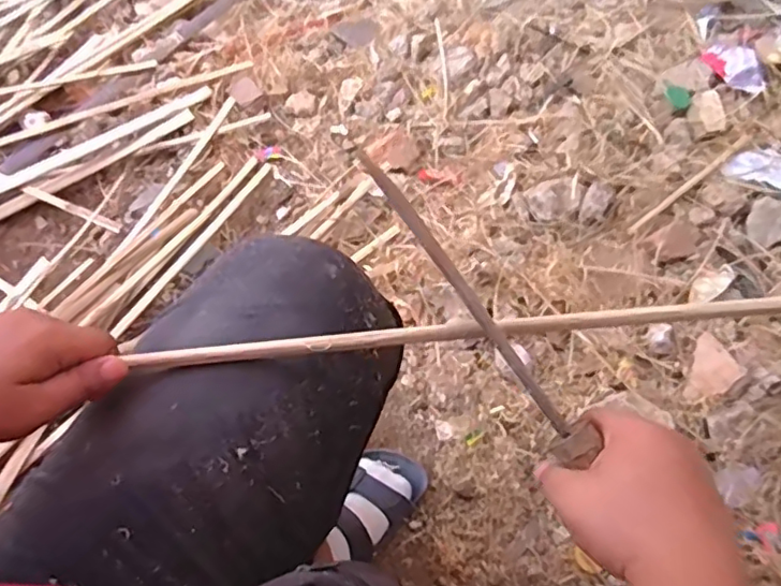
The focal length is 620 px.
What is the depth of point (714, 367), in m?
0.793
